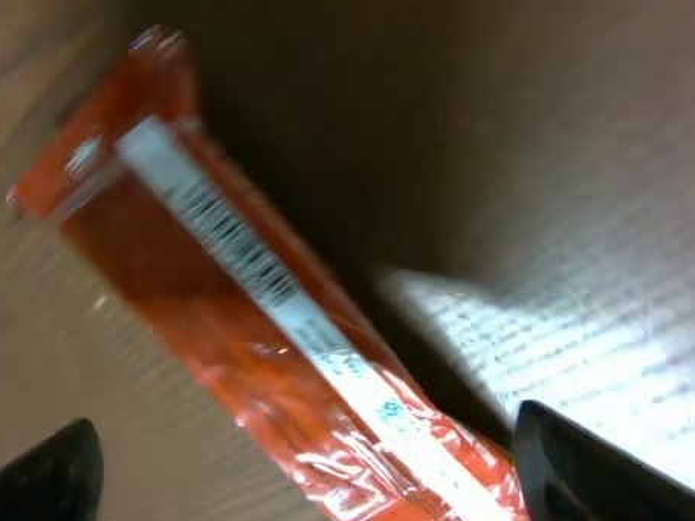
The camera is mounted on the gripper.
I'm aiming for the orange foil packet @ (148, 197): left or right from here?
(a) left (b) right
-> (a)
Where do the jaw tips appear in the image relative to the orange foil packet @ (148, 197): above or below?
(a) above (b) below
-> (b)
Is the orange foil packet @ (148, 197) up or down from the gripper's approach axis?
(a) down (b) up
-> (b)
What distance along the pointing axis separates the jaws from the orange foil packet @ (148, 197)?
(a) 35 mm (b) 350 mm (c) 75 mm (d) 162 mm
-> (a)
